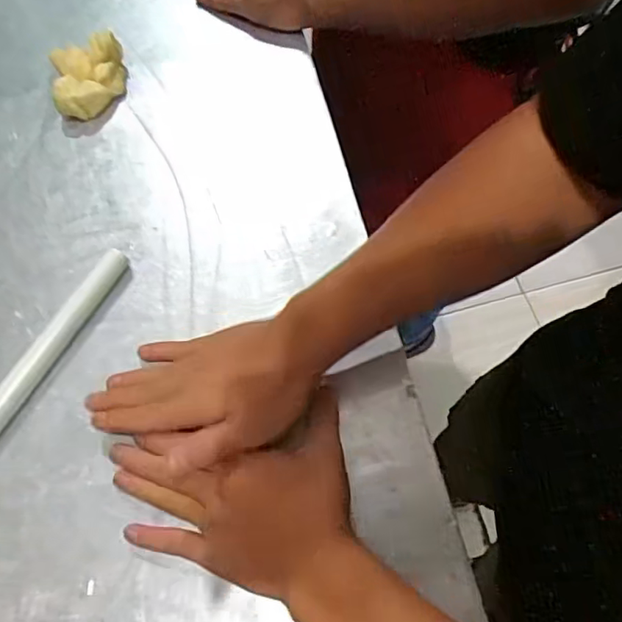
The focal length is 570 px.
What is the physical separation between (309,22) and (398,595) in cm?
49.1

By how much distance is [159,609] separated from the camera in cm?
36.3

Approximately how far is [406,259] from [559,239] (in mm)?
90

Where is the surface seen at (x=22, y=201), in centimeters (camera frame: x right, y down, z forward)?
(-24.9, -9.4, 49.3)

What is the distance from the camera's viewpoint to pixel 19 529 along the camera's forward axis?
1.253ft

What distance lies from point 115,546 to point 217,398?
0.123 metres

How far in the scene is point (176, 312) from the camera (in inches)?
17.41

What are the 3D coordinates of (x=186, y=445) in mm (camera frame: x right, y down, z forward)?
(-75, 81, 345)

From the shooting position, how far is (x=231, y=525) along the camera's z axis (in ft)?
1.118

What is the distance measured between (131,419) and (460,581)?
0.793ft

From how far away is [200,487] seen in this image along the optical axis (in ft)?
1.187

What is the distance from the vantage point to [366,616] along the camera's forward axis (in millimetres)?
279

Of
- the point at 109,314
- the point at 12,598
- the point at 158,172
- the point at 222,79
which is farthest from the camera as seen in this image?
the point at 222,79

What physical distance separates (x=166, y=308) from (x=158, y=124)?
189 mm

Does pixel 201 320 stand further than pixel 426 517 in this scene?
Yes

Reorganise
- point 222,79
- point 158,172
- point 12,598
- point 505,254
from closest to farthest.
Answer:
point 505,254 < point 12,598 < point 158,172 < point 222,79

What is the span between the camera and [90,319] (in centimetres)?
44.5

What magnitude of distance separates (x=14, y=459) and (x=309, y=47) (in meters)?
0.449

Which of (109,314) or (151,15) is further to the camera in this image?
(151,15)

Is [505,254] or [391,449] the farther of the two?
[391,449]

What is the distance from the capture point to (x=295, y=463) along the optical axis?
346 mm

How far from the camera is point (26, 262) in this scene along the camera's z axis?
46.7 centimetres

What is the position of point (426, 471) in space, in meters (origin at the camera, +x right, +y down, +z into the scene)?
(0.080, 0.112, 0.396)
